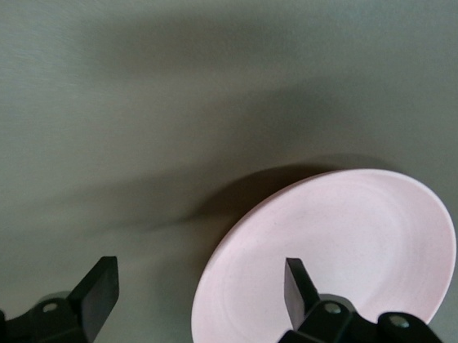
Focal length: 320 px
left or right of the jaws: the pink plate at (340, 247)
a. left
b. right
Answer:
b.
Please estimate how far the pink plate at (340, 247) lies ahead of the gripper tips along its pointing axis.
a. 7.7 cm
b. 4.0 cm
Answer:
a.
